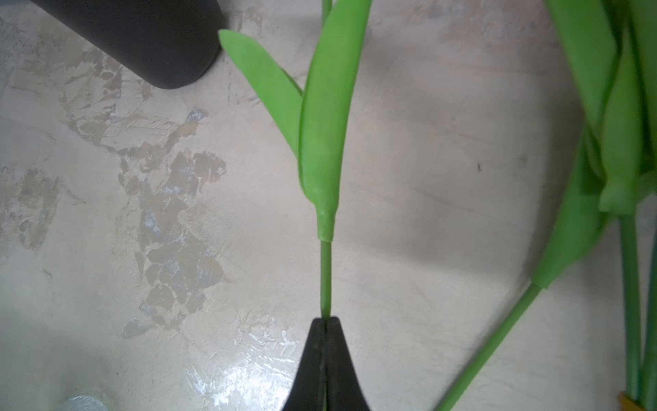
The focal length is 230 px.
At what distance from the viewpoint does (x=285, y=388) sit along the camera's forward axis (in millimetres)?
165

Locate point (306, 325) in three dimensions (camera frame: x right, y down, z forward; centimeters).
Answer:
(-1.4, 8.3, 16.7)

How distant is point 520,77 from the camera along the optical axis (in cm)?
15.1

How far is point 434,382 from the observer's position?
0.143m

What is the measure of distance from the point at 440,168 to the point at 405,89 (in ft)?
0.199

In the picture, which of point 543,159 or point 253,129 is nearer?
point 543,159

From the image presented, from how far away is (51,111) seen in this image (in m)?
0.279

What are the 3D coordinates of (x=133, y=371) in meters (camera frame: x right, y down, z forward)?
(-0.166, 0.137, 0.201)

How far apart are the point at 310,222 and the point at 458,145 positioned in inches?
4.51

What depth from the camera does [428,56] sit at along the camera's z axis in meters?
0.169

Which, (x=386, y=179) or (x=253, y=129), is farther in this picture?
(x=253, y=129)

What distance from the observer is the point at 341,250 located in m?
0.167

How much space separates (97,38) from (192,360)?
0.245 m

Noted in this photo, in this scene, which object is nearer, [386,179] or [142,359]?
[386,179]

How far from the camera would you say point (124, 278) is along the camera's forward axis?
0.216 meters

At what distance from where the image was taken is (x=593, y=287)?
5.06 inches

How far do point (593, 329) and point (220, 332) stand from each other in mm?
239

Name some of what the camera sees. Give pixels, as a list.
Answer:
- leaf sheath (326, 224)
- soft leaves (325, 124)
